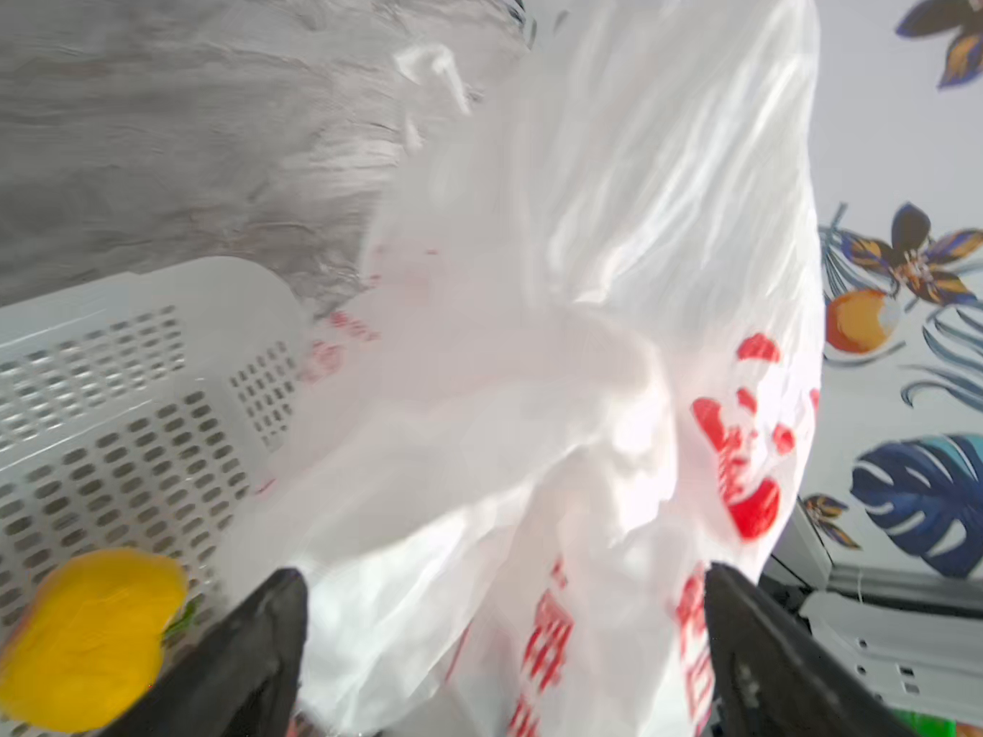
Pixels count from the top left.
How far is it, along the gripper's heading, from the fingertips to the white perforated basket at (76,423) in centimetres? 15.9cm
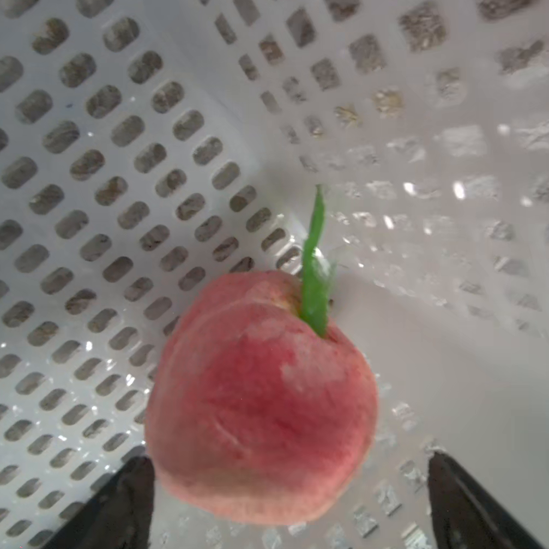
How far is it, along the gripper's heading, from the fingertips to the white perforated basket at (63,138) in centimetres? 5.3cm
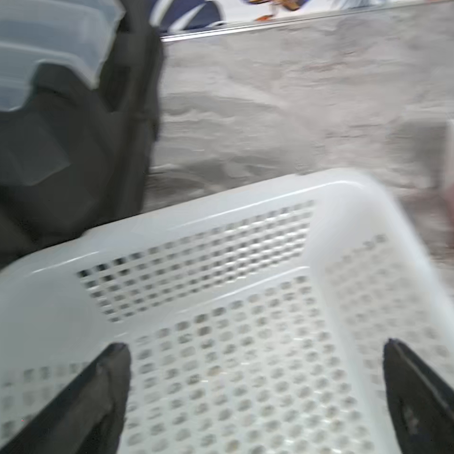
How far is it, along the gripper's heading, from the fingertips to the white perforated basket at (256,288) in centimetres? 15.4cm
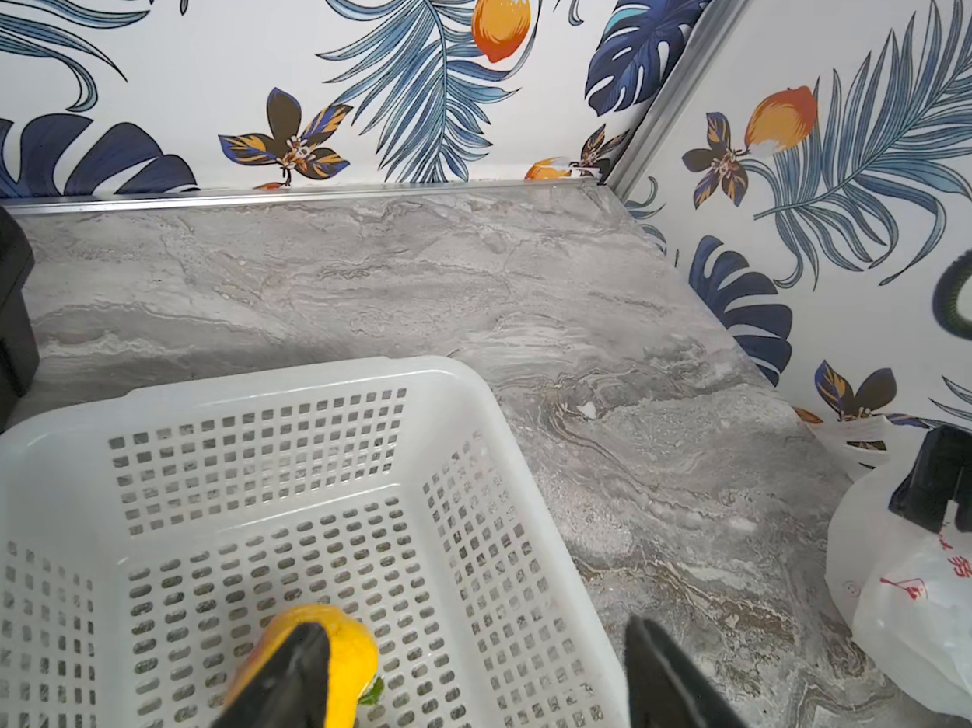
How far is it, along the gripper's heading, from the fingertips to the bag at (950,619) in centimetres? 17.0cm
